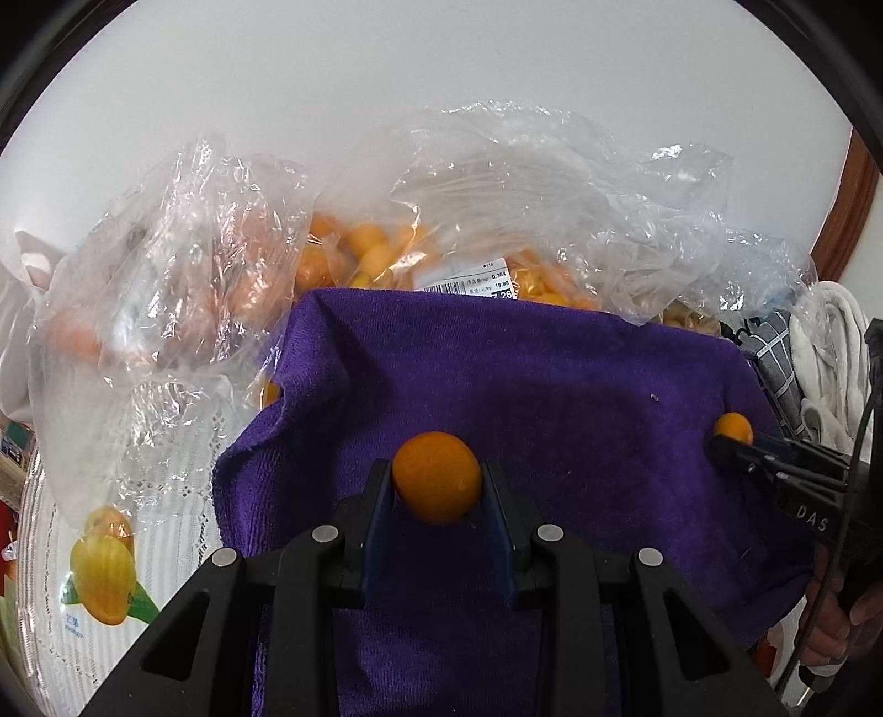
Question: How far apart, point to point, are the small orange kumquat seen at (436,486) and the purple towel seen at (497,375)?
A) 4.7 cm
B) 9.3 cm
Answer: B

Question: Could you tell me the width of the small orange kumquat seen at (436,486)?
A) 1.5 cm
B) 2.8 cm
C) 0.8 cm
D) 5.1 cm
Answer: B

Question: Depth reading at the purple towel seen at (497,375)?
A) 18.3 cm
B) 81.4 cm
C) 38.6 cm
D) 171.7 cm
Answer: A

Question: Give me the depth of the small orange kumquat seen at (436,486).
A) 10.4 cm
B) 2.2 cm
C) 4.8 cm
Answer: A

